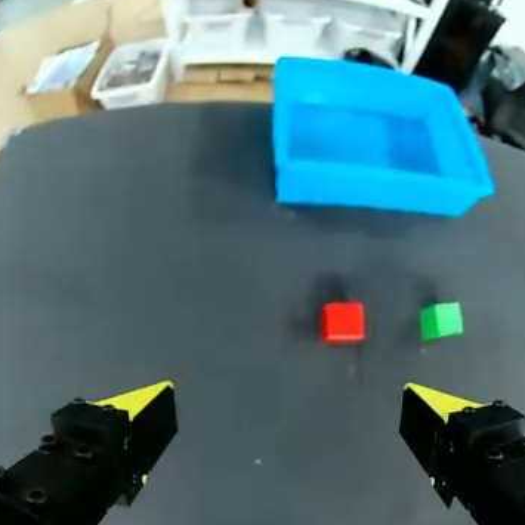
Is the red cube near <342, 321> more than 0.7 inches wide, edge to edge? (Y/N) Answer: Y
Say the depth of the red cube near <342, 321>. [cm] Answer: I'd say 25.2 centimetres.
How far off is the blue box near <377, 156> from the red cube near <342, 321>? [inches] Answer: 8.4 inches or so.
